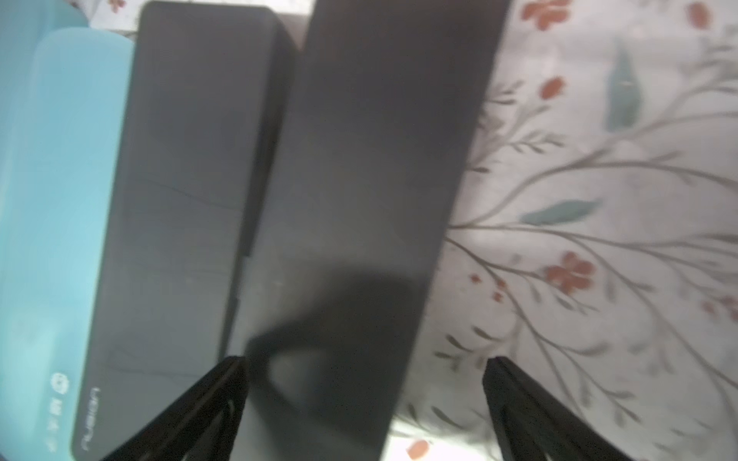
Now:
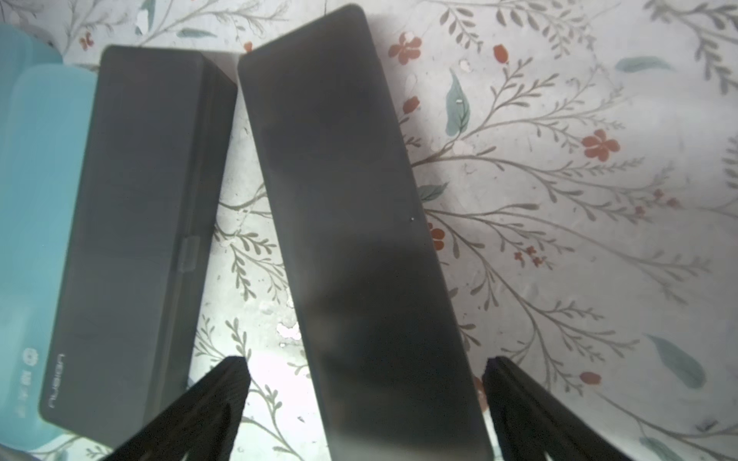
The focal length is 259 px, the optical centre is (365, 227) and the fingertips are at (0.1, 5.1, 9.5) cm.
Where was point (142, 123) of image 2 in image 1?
[192, 104]
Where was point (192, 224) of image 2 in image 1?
[251, 240]
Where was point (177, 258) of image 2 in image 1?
[236, 282]
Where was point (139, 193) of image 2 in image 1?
[187, 197]
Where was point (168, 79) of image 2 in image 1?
[227, 45]
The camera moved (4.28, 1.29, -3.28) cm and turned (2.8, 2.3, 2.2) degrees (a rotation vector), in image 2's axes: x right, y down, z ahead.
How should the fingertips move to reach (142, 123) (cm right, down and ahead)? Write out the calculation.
Match in image 1: (192, 104)
Lens distortion: small
Without the rotation = (192, 104) rotated by (-2.8, -2.3, -2.2) degrees = (176, 123)
Parallax in x = 176 - 142 = 34 px
Pixels from centre = 176 - 365 = -189 px
Depth = (focal length * move right - pixels from centre * move ahead) / parallax = (259 * 4.28 - (-189) * (-3.28)) / 34 = (1108.52 - 619.92) / 34 = 488.6 / 34 = 14.4 cm
Right of the camera ≈ -12.5 cm
Down from the camera ≈ -5.4 cm
From the fingertips = (right, down, depth) - fingertips = (-12.5, -5.4, 14.4) - (0.1, 5.1, 9.5) = (-12.6, -10.5, 4.9) cm
Between the fingers? no
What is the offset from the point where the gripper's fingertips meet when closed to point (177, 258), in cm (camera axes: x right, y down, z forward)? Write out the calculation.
Match in image 1: (236, 282)
Lens distortion: small
Without the rotation = (236, 282) rotated by (-2.8, -2.3, -2.2) degrees = (224, 302)
Parallax in x = 224 - 177 = 47 px
Pixels from centre = 224 - 365 = -141 px
Depth = (focal length * move right - pixels from centre * move ahead) / parallax = (259 * 4.28 - (-141) * (-3.28)) / 47 = (1108.52 - 462.48) / 47 = 646.04 / 47 = 13.7 cm
Right of the camera = (x - centre x) * depth / focal length = (177 - 365) * 13.7 / 259 = -9.9 cm
Down from the camera = (y - centre y) * depth / focal length = (258 - 227) * 13.7 / 259 = 1.6 cm
From the fingertips = (right, down, depth) - fingertips = (-9.9, 1.6, 13.7) - (0.1, 5.1, 9.5) = (-10.0, -3.5, 4.2) cm
Between the fingers? no
